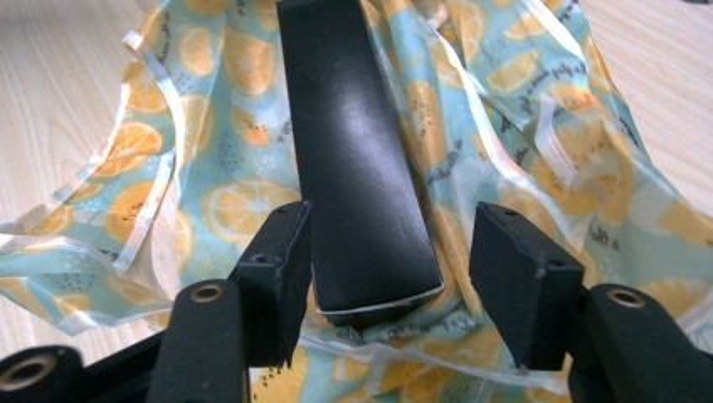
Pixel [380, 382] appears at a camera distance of 13 cm.
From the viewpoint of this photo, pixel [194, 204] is 17 cm away.
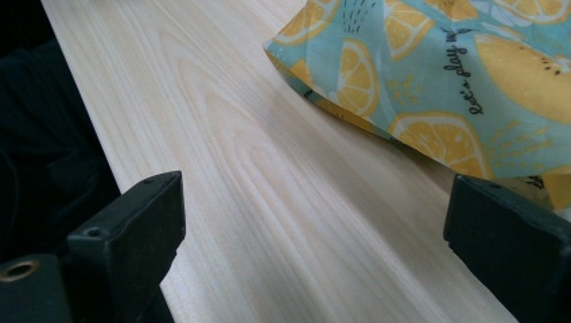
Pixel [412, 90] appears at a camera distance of 11 cm.
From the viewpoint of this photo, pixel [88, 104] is 19 cm away.
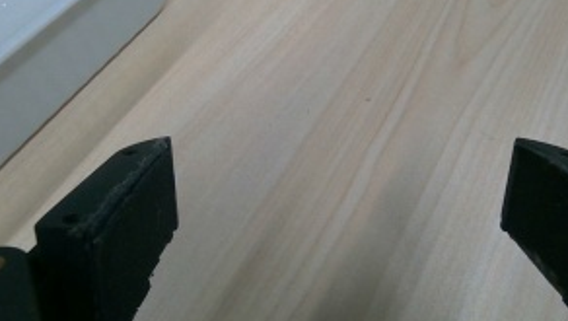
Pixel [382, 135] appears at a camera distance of 15 cm.
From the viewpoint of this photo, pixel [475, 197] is 15 cm away.
